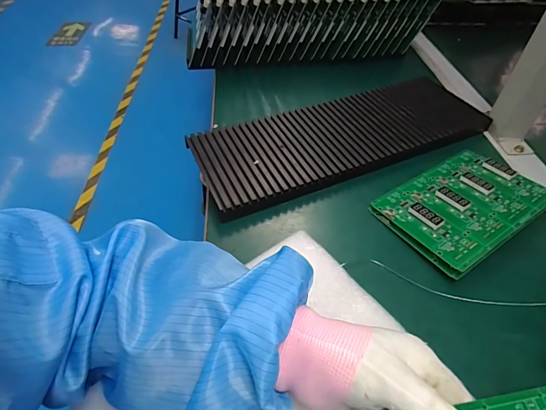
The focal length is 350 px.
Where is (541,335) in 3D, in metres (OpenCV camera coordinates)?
(0.239, 0.115, 0.309)

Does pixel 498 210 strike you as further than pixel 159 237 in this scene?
Yes

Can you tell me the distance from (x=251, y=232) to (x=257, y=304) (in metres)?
0.175

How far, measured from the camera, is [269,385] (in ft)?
0.687

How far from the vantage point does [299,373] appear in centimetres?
22.9

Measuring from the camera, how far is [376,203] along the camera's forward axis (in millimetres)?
403

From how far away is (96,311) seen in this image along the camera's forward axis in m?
0.259

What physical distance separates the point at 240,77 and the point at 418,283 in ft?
1.486

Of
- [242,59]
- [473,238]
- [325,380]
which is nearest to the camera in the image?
[325,380]

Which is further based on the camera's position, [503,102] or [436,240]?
[503,102]

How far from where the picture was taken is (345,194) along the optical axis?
0.426 m

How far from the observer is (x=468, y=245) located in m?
0.349

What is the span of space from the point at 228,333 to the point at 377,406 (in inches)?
3.80

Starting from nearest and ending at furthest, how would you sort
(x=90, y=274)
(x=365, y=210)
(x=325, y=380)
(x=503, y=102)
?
(x=325, y=380)
(x=90, y=274)
(x=365, y=210)
(x=503, y=102)

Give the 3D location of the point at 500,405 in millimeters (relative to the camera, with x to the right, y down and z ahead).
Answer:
(144, 126, 223)

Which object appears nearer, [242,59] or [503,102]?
[503,102]

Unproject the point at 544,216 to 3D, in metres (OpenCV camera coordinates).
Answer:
(0.318, 0.013, 0.401)

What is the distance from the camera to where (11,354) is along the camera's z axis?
213mm

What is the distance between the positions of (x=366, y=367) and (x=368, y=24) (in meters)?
0.569

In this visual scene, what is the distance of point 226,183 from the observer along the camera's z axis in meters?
0.406

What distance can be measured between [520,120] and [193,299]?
476 millimetres

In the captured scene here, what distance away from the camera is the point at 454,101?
515mm

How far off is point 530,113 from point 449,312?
0.992 ft
